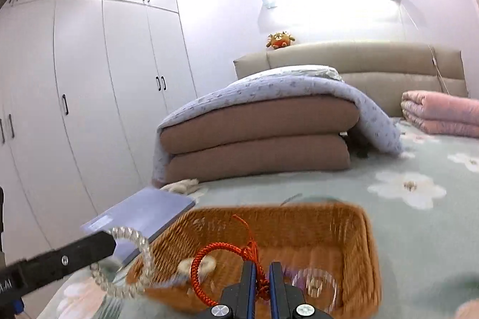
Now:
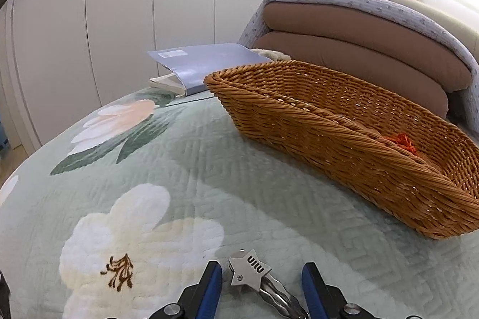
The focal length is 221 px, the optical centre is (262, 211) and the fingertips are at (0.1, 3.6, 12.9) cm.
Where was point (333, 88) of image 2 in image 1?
[227, 224]
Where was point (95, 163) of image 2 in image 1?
out of view
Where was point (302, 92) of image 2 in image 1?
[207, 234]
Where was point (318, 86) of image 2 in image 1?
[217, 228]
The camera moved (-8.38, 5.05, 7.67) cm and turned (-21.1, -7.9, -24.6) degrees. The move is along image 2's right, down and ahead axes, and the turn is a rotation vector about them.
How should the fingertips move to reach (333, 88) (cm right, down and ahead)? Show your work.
In image 1: (227, 224)
Lens distortion: too large to triangulate
Depth ≈ 25.8 cm
Right of the camera ≈ 9.8 cm
Down from the camera ≈ -16.8 cm
From the fingertips = (right, down, depth) − fingertips = (9.8, -16.8, 25.8) − (0.1, 3.6, 12.9) = (9.7, -20.4, 12.9) cm
Between the fingers? no
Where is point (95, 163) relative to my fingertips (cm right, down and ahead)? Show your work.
In image 1: out of view, so can't triangulate
Depth ≈ 19.1 cm
Right of the camera ≈ -18.8 cm
Down from the camera ≈ -5.3 cm
From the fingertips = (right, down, depth) − fingertips = (-18.8, -5.3, 19.1) − (0.1, 3.6, 12.9) = (-18.9, -8.9, 6.2) cm
Between the fingers? no
